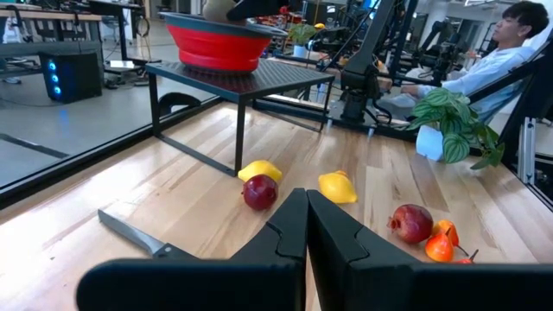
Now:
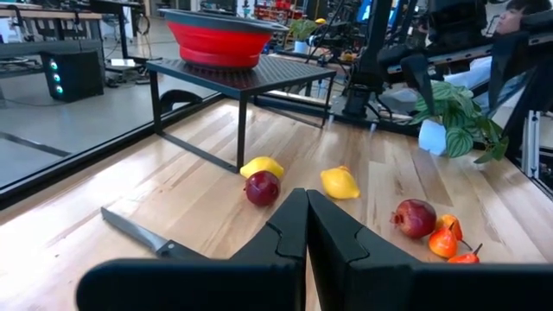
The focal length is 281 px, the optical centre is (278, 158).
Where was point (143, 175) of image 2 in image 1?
[141, 178]
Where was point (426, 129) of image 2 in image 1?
[423, 134]
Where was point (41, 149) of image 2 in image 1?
[38, 150]
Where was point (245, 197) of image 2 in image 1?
[243, 201]
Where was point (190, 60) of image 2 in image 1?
[189, 64]
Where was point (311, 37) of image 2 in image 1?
[310, 42]
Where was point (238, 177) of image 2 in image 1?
[235, 180]
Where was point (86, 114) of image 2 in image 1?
[84, 115]
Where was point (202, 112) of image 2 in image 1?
[201, 115]
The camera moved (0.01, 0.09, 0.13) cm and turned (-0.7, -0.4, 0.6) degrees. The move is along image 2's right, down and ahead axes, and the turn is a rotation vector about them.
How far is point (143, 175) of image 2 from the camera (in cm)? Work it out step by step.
Match in image 1: (141, 178)
Lens distortion: small
Without the rotation = (141, 178) rotated by (0.7, 0.4, -0.6) degrees = (144, 176)
Parallax in x = 144 - 143 = 1 px, too small to triangulate
Estimated depth: about 41.8 cm
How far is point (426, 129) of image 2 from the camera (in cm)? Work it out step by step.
Match in image 1: (423, 134)
Lens distortion: small
Without the rotation = (423, 134) rotated by (0.7, 0.4, -0.6) degrees = (425, 129)
Parallax in x = 425 - 426 = -1 px, too small to triangulate
Estimated depth: about 61.0 cm
